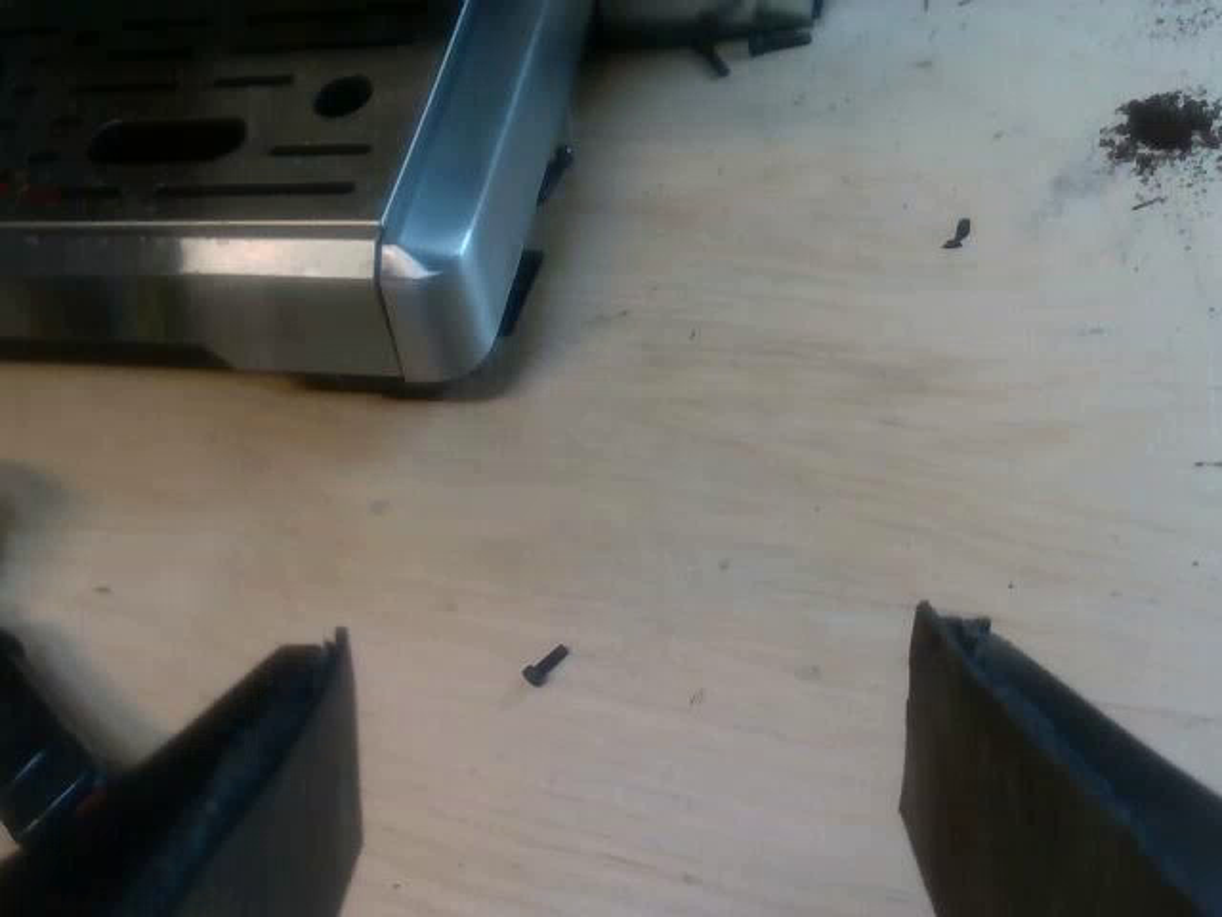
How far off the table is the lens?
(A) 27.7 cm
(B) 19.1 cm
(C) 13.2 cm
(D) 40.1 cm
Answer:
A
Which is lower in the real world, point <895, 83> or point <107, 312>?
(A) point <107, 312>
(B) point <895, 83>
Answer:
B
